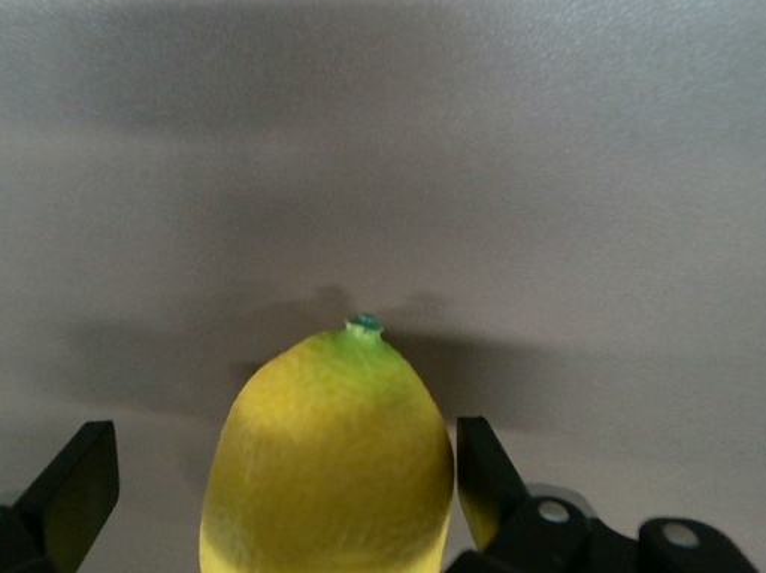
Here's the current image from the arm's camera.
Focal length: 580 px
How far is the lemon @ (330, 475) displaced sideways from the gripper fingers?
1.1 centimetres right
